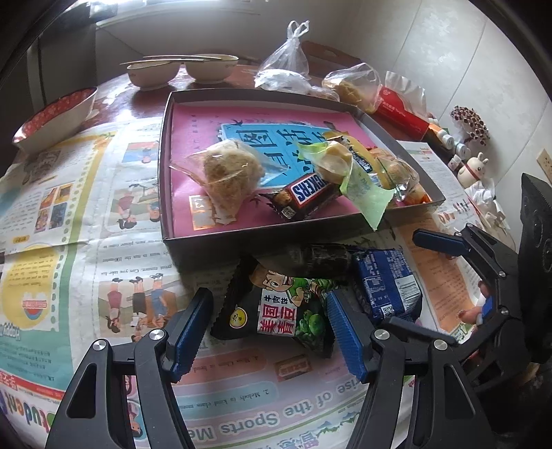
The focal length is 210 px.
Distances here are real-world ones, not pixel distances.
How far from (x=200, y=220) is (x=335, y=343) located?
126 millimetres

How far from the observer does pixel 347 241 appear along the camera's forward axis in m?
0.18

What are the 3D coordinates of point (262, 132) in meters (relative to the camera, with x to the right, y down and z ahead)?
(-0.011, -0.125, 0.234)

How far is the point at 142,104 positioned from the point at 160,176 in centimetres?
27.2

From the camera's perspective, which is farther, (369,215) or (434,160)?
(434,160)

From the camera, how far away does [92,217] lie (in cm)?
13.3

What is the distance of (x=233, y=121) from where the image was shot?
0.774ft

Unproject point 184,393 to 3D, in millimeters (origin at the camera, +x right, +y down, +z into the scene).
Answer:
(-50, 89, 89)

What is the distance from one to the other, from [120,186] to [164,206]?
0.09 m

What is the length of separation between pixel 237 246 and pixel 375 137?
1.011 ft

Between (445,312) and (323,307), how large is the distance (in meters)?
0.16

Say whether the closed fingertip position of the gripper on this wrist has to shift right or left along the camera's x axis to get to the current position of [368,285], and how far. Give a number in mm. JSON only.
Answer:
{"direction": "right", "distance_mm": 66}

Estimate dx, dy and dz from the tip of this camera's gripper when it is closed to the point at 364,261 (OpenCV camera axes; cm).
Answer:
(6.6, -1.7, 1.1)

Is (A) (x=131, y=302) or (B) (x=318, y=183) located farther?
(B) (x=318, y=183)

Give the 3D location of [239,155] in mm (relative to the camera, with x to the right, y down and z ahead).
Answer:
(-23, -58, 144)

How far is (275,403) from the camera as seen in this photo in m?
0.10

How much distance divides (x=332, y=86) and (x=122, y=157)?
1.524ft

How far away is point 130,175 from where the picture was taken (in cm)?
16.7

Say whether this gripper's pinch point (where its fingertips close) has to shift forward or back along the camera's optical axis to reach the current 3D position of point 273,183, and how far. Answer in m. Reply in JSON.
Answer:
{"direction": "forward", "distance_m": 0.055}

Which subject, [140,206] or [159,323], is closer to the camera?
[159,323]

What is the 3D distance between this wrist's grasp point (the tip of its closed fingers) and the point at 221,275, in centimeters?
3.5

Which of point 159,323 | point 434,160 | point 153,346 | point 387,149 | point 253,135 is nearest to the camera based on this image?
point 153,346

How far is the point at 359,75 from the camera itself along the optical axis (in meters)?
0.38

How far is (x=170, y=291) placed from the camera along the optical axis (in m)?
0.12

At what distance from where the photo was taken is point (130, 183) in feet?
0.53

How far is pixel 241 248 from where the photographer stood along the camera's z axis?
12.7 cm

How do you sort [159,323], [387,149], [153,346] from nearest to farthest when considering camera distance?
[153,346], [159,323], [387,149]
